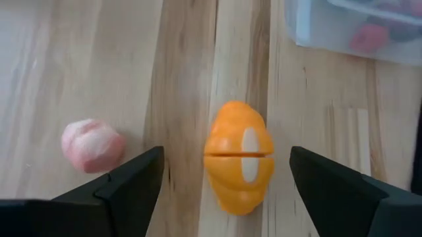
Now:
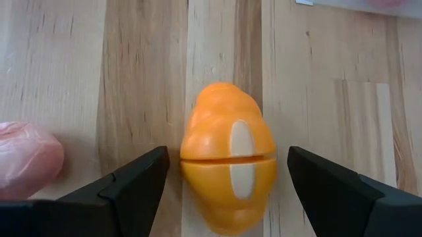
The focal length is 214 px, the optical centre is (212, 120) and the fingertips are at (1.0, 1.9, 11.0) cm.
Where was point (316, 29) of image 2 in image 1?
[311, 66]
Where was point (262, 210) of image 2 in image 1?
[263, 194]
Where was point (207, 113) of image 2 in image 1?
[225, 122]
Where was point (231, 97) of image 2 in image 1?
[243, 111]
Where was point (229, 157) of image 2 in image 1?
[240, 153]
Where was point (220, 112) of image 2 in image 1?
[235, 122]
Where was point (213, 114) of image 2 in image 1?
[230, 123]
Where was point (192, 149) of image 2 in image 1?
[213, 146]
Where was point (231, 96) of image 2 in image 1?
[244, 111]
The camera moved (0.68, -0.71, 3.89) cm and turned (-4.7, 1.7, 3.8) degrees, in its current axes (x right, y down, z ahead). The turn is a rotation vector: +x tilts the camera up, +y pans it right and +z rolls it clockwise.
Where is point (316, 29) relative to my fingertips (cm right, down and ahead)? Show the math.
Same point in image 1: (311, 66)
Lens distortion: small, but the shift is too small to rely on once the turn is undone
Depth ≈ 13.3 cm
Right of the camera = (x - centre x) × depth / focal length = (316 - 212) × 13.3 / 214 = 6.5 cm
Down from the camera = (y - centre y) × depth / focal length = (29 - 120) × 13.3 / 214 = -5.7 cm
Offset = (right, down, depth) - fingertips = (6.5, -5.7, 13.3) - (1.0, 1.9, 11.0) = (5.5, -7.6, 2.3) cm
Between the fingers? no
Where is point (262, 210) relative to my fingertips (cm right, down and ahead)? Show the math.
Same point in image 1: (263, 194)
Lens distortion: small
Corrected for the turn = (263, 194) rotated by (4.7, -1.7, -3.8) degrees = (259, 171)
Disparity in y = 171 - 210 = -39 px
Pixels from centre = 171 - 120 = 51 px
Depth = (focal length × move down - pixels from centre × move ahead) / disparity = (214 × (-0.71) - 51 × 3.89) / (-39) = (-151.94 - 198.39) / (-39) = -350.33 / (-39) = 9.0 cm
Right of the camera = (x - centre x) × depth / focal length = (262 - 212) × 9.0 / 214 = 2.1 cm
Down from the camera = (y - centre y) × depth / focal length = (210 - 120) × 9.0 / 214 = 3.8 cm
Offset = (right, down, depth) - fingertips = (2.1, 3.8, 9.0) - (1.0, 1.9, 11.0) = (1.1, 1.9, -2.0) cm
Between the fingers? maybe
